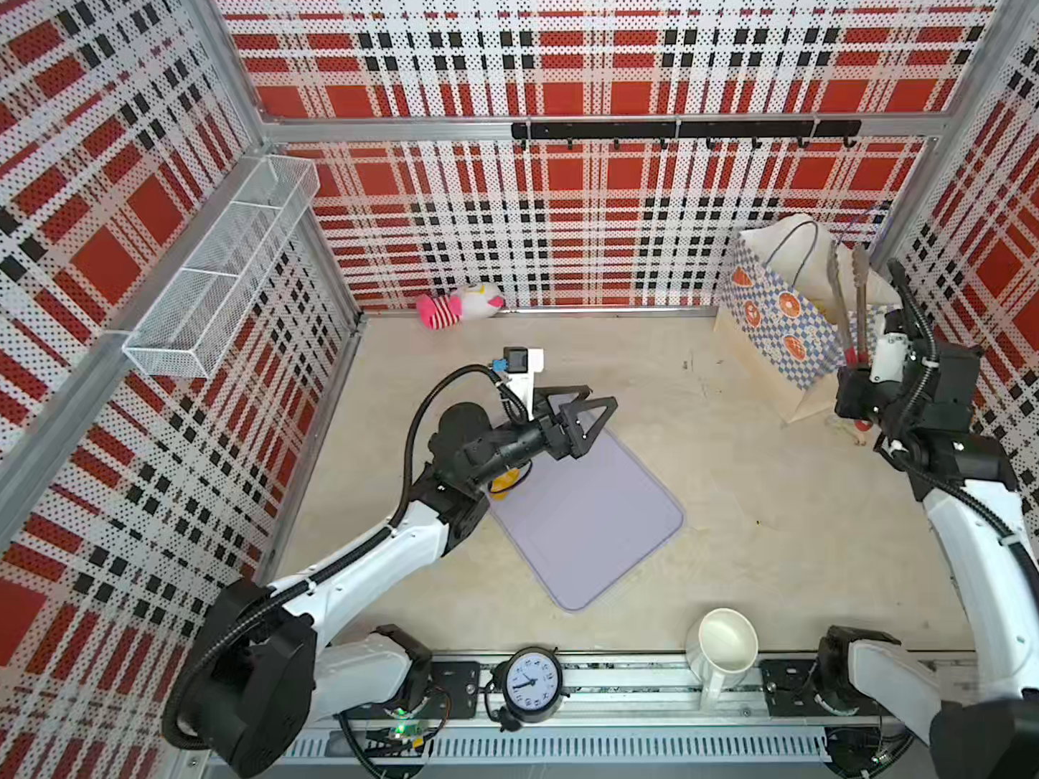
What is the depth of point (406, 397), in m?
1.078
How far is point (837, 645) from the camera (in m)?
0.677
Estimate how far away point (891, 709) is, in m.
0.558
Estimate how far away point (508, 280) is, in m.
1.227
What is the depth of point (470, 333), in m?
1.204
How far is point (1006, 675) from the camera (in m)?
0.395
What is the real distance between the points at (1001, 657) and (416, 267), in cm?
113.4
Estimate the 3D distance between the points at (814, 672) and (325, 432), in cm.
93.4
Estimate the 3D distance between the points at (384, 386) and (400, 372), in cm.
4.7
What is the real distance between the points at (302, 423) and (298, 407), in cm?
3.4
